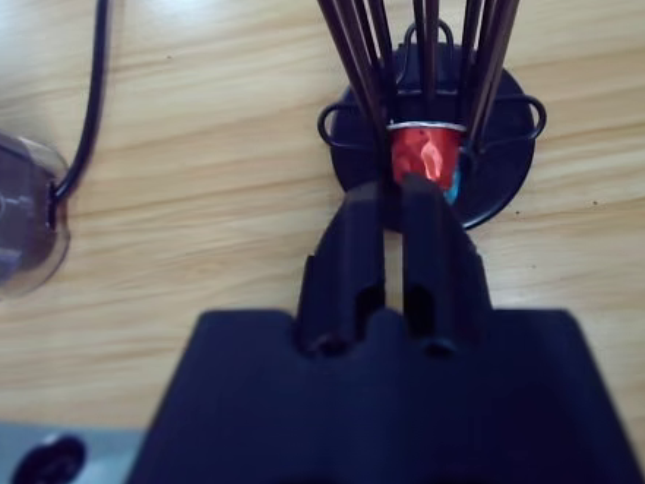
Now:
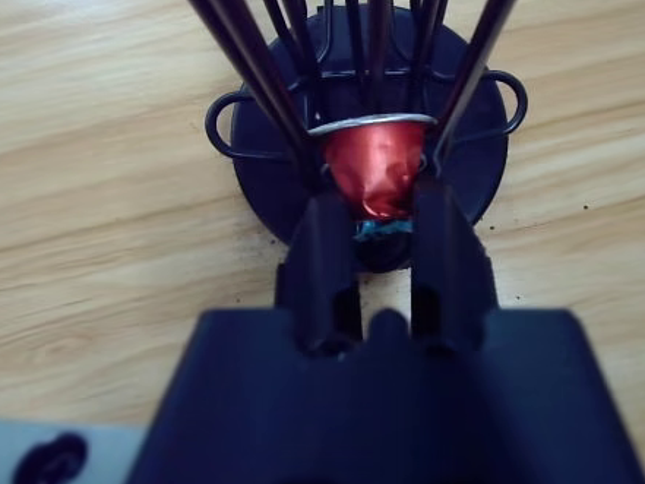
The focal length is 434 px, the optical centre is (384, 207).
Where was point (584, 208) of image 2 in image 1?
[593, 203]
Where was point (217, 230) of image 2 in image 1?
[316, 198]
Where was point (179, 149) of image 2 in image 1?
[294, 140]
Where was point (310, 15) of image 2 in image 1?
[394, 49]
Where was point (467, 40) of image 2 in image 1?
[507, 70]
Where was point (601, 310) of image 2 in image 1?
[601, 283]
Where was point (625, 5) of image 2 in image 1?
[643, 46]
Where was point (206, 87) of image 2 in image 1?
[317, 97]
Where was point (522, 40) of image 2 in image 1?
[555, 71]
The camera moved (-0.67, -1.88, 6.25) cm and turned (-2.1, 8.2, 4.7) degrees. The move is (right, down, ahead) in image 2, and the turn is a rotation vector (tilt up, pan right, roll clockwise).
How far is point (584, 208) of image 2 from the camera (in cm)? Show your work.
In image 1: (593, 203)
Lens distortion: small
With the camera's turn undone = (593, 203) rotated by (2.1, -8.2, -4.7) degrees = (520, 174)
Parallax in x = 520 - 584 = -64 px
Pixels from centre = 520 - 384 = 136 px
Depth = (focal length * move right - pixels from centre * move ahead) / parallax = (434 * (-0.67) - 136 * 6.25) / (-64) = (-290.78 - 850) / (-64) = -1140.78 / (-64) = 17.8 cm
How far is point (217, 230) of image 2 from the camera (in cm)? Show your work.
In image 1: (316, 198)
Lens distortion: small
With the camera's turn undone = (316, 198) rotated by (2.1, -8.2, -4.7) degrees = (249, 190)
Parallax in y = 190 - 230 = -40 px
Pixels from centre = 190 - 207 = -17 px
Depth = (focal length * move down - pixels from centre * move ahead) / parallax = (434 * (-1.88) - (-17) * 6.25) / (-40) = (-815.92 - (-106.25)) / (-40) = -709.67 / (-40) = 17.7 cm
